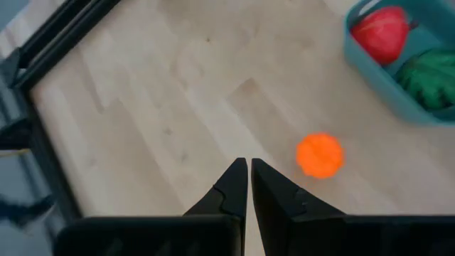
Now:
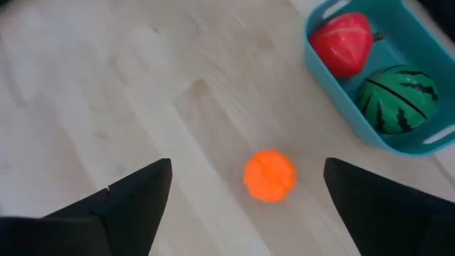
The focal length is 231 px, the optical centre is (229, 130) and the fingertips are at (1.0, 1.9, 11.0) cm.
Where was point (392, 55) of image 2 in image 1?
[427, 40]
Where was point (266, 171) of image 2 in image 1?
[318, 150]
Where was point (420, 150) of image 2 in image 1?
out of view
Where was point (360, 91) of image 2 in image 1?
[400, 74]
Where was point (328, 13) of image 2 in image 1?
[364, 10]
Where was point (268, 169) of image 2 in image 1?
[319, 149]
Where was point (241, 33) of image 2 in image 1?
[284, 36]
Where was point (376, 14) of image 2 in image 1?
[409, 6]
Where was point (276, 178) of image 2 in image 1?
[327, 156]
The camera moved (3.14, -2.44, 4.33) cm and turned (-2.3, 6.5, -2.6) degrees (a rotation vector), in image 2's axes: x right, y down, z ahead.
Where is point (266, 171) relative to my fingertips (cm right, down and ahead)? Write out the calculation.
Match in image 1: (318, 150)
Lens distortion: small
Corrected for the turn = (318, 150) rotated by (2.3, -6.5, 2.6) degrees = (288, 143)
Parallax in y = 143 − 171 = -28 px
Pixels from centre = 143 − 130 = 13 px
Depth = (focal length × move down − pixels from centre × move ahead) / parallax = (231 × (-2.44) − 13 × 4.33) / (-28) = (-563.64 − 56.29) / (-28) = -619.93 / (-28) = 22.1 cm
Right of the camera = (x − centre x) × depth / focal length = (266 − 229) × 22.1 / 231 = 3.5 cm
Down from the camera = (y − centre y) × depth / focal length = (171 − 130) × 22.1 / 231 = 3.9 cm
From the fingertips = (right, down, depth) − fingertips = (3.5, 3.9, 22.1) − (1.0, 1.9, 11.0) = (2.5, 2.0, 11.1) cm
Between the fingers? no
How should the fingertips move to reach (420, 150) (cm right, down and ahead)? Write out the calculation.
Match in image 1: out of view, so can't triangulate
Depth by eye ≈ 19.0 cm
Right of the camera ≈ 16.0 cm
Down from the camera ≈ 1.7 cm
From the fingertips = (right, down, depth) − fingertips = (16.0, 1.7, 19.0) − (1.0, 1.9, 11.0) = (15.0, -0.2, 8.0) cm
Between the fingers? no
